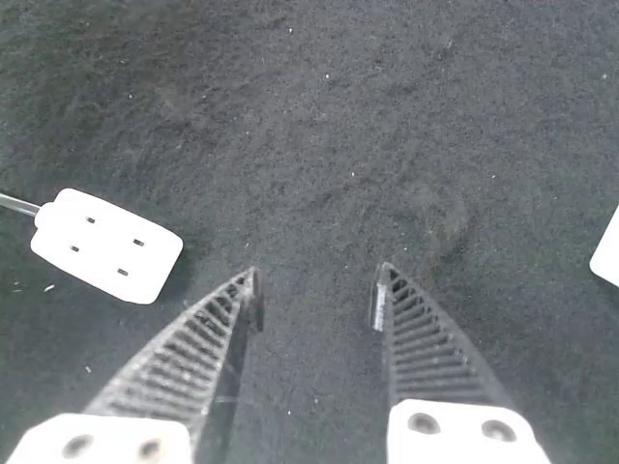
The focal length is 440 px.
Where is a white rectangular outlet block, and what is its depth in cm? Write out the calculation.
Position in the image: (107, 246)
Edges: (39, 212), (168, 276)
Size in the image = sqrt((168 - 39)^2 + (276 - 212)^2) = 144 px
Physical size ≈ 5.5 cm
Depth = focal length * physical size / size in the image = 440 * 5.5 / 144 = 16.8 cm
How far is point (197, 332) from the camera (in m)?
0.10
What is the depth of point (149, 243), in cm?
16.5
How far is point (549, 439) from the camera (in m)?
0.16
